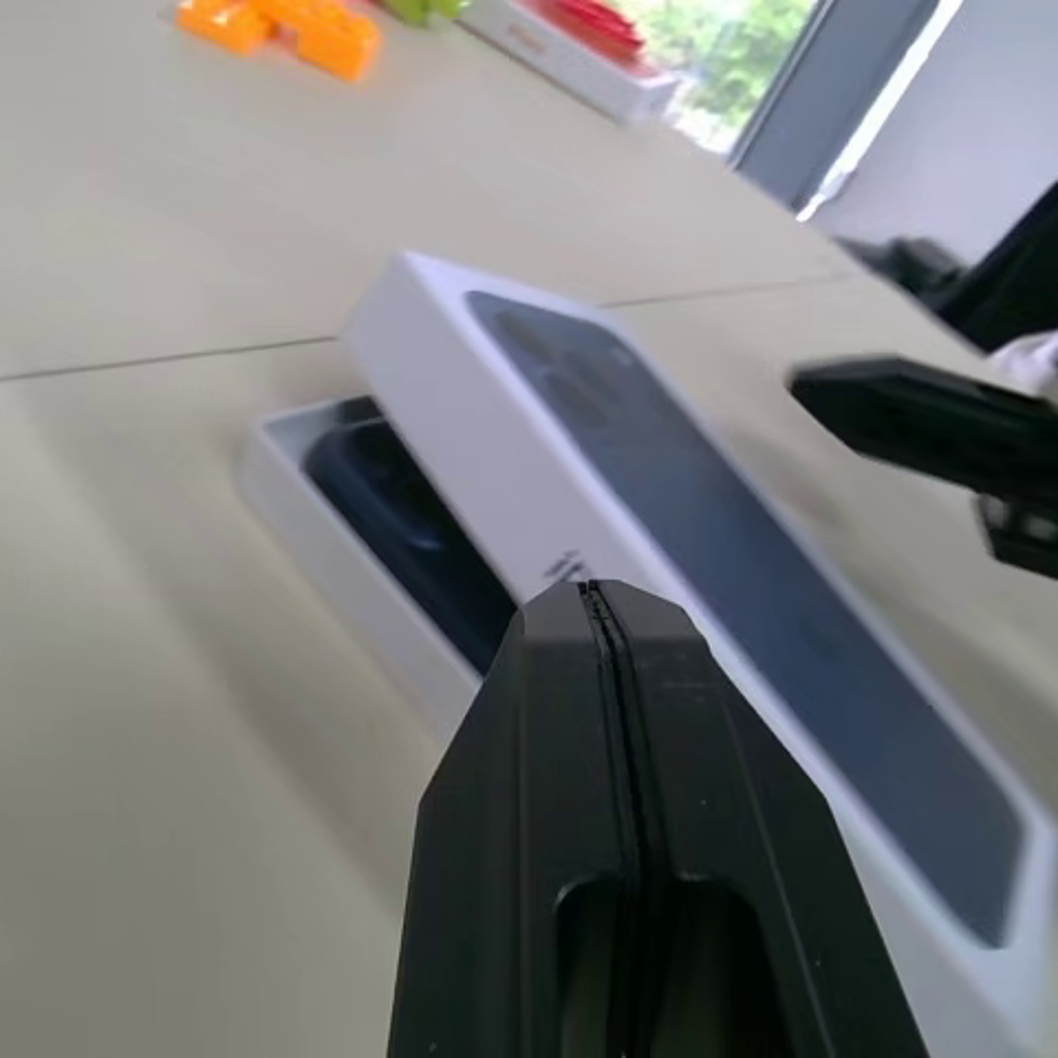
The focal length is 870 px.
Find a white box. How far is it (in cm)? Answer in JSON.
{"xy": [565, 490], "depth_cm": 14.9}
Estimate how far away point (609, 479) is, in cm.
15.5
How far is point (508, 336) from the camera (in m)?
0.170
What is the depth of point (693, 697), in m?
0.070
